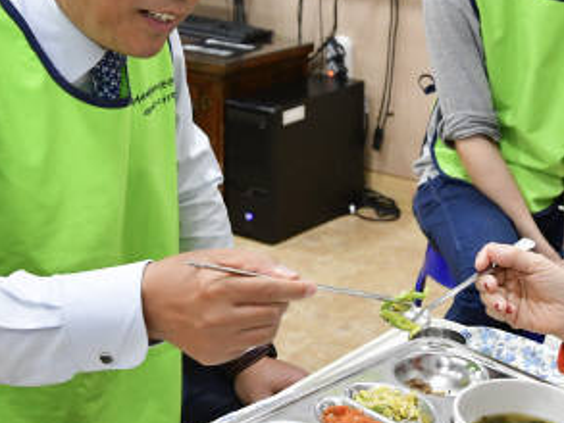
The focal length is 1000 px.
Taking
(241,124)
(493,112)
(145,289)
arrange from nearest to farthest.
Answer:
1. (145,289)
2. (493,112)
3. (241,124)

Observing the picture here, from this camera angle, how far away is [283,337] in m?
3.02

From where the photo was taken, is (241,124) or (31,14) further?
(241,124)

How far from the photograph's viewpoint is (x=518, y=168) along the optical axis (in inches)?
85.8

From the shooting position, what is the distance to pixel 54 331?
3.53 feet

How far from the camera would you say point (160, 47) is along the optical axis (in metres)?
1.33

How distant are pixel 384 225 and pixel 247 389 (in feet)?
7.90

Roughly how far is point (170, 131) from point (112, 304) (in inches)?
17.6

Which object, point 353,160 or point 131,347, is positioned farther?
point 353,160

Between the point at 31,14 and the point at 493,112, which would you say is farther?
the point at 493,112

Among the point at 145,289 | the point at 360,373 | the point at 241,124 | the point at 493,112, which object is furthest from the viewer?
the point at 241,124

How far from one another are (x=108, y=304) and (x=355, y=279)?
2.40m

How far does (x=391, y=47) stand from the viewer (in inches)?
153

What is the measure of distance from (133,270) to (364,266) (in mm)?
2479

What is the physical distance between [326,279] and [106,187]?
217 cm

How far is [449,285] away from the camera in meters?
2.10

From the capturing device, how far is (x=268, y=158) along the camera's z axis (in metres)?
3.64

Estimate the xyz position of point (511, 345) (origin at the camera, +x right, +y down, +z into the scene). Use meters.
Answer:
(0.32, 0.19, 1.41)

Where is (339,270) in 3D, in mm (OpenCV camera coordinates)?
(203, 205, 3505)

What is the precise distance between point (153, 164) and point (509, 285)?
1.70 ft

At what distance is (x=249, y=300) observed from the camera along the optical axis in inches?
42.1

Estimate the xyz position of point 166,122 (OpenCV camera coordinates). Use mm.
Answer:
(-166, -129, 1455)

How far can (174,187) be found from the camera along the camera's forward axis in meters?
1.50
